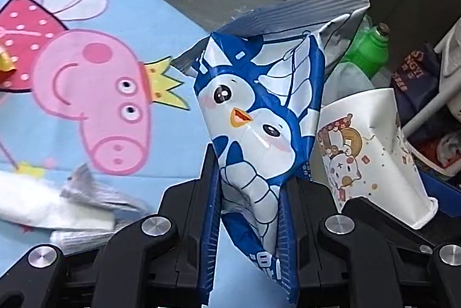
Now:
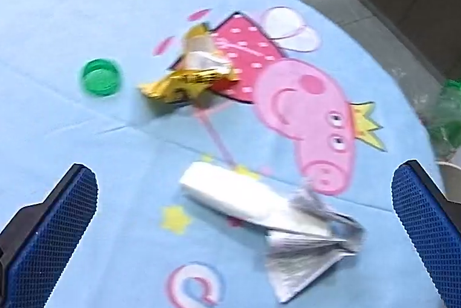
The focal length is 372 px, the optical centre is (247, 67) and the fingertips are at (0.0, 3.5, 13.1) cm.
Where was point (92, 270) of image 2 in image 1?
out of view
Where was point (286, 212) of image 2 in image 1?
[62, 208]
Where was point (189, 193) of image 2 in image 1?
out of view
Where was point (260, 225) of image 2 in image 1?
[42, 227]
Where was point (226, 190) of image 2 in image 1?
[5, 195]
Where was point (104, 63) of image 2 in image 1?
out of view
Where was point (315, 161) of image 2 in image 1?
[105, 139]
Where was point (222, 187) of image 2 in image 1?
out of view
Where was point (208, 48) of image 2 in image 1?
out of view
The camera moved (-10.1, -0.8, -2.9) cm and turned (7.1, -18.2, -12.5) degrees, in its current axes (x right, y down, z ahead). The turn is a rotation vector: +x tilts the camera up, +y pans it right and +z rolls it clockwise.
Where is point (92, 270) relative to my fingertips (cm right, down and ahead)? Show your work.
In image 1: out of view, so can't triangulate
Depth ≈ 21.8 cm
Right of the camera ≈ -11.0 cm
Down from the camera ≈ 14.3 cm
Offset = (right, down, depth) - fingertips = (-11.0, 14.3, 21.8) - (0.0, 3.5, 13.1) = (-11.0, 10.8, 8.7) cm
Between the fingers? no
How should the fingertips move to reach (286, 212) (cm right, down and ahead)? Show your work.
In image 1: (62, 208)
Lens distortion: too large to triangulate
Depth ≈ 26.0 cm
Right of the camera ≈ 2.9 cm
Down from the camera ≈ 10.7 cm
Offset = (right, down, depth) - fingertips = (2.9, 10.7, 26.0) - (0.0, 3.5, 13.1) = (2.9, 7.2, 12.9) cm
Between the fingers? no
